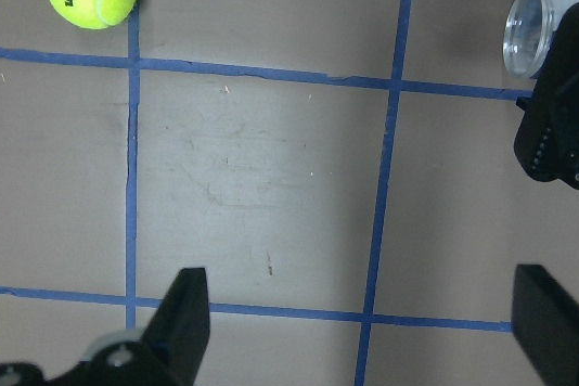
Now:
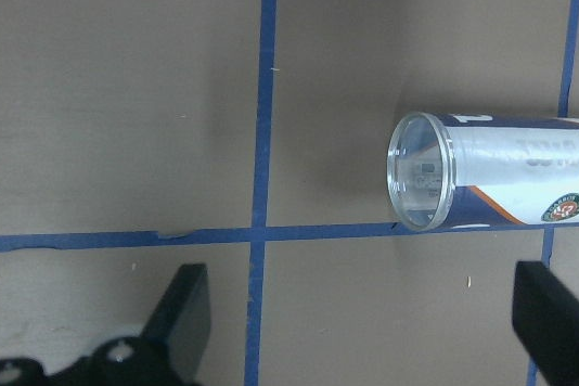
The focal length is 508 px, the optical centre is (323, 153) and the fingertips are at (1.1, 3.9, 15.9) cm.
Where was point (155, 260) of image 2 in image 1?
[323, 94]
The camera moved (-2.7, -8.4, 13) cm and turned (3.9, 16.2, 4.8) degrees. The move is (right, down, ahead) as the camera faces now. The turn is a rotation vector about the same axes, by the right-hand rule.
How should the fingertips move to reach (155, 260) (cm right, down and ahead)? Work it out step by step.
In image 1: (323, 94)
Lens distortion: small
With the camera's turn undone = (323, 94) rotated by (-3.9, -16.2, -4.8) degrees = (172, 134)
Parallax in y = 134 - 260 = -126 px
Pixels from centre = 134 - 153 = -19 px
Depth = (focal length * move down - pixels from centre * move ahead) / parallax = (508 * (-8.4) - (-19) * 13) / (-126) = (-4267.2 - (-247)) / (-126) = -4020.2 / (-126) = 31.9 cm
Right of the camera = (x - centre x) * depth / focal length = (155 - 323) * 31.9 / 508 = -10.5 cm
Down from the camera = (y - centre y) * depth / focal length = (260 - 153) * 31.9 / 508 = 6.7 cm
Offset = (right, down, depth) - fingertips = (-10.5, 6.7, 31.9) - (1.1, 3.9, 15.9) = (-11.6, 2.8, 16.0) cm
Is that point where the fingertips would close? no
